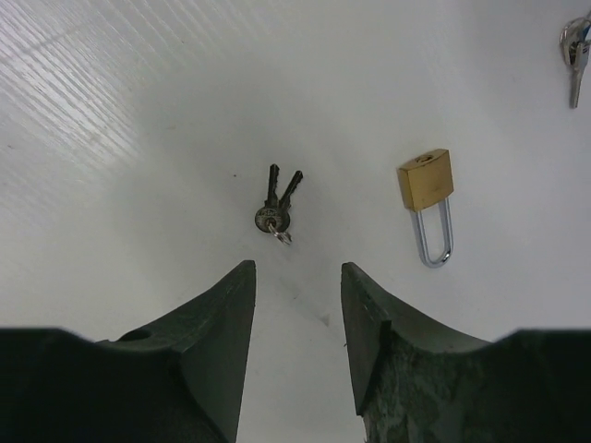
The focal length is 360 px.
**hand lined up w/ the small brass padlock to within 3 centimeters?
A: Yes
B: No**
B: No

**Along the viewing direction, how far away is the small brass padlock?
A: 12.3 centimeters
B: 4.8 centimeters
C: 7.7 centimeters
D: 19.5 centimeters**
D: 19.5 centimeters

